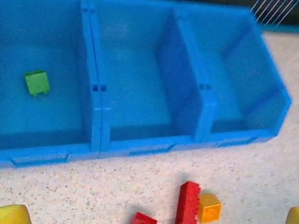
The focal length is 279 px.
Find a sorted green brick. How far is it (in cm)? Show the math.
Location: (38, 81)
Endpoints: (34, 71), (41, 94)
Apparent span = √((41 - 34)² + (94 - 71)²) = 24 px
True span ≈ 3.8 cm
Distance from the camera = focal length · true span / apparent span = 279 · 3.8 / 24 = 44.2 cm
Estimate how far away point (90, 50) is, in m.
0.374
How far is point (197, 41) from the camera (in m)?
0.550
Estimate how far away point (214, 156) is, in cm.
48.5
